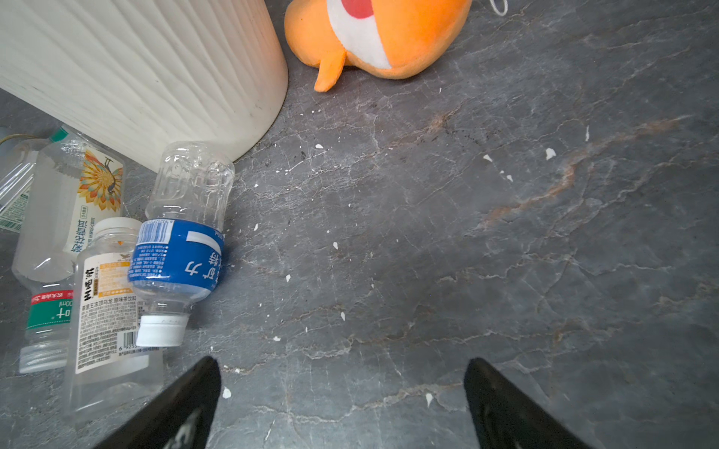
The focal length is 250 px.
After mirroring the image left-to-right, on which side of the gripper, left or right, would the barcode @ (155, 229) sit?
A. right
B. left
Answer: A
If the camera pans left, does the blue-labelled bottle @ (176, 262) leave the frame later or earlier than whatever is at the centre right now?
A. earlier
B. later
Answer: B
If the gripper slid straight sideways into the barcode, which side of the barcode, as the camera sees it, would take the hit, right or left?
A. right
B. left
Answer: A
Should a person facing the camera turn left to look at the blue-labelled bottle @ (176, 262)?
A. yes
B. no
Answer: B
